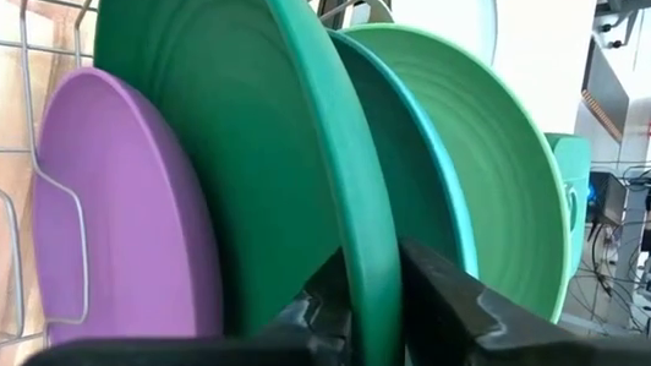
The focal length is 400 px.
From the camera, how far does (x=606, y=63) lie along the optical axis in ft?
11.951

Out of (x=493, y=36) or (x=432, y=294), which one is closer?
(x=432, y=294)

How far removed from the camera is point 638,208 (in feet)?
8.357

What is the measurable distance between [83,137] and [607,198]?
2686mm

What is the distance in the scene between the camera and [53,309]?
0.253 meters

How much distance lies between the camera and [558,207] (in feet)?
0.562

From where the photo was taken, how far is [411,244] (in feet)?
0.315

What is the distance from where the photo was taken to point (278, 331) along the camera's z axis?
60mm

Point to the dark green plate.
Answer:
(300, 156)

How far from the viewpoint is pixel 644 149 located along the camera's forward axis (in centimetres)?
445.8

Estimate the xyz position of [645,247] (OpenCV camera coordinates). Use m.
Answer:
(2.121, 0.429, 2.546)

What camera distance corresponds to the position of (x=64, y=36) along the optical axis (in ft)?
0.893

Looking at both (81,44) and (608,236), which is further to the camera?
(608,236)

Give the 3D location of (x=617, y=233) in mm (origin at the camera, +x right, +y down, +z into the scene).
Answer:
(1999, 343, 2643)

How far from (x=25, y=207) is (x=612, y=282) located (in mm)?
3320

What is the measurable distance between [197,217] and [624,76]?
16.392 feet

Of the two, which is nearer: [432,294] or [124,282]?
[432,294]

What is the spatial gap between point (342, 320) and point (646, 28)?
5112mm
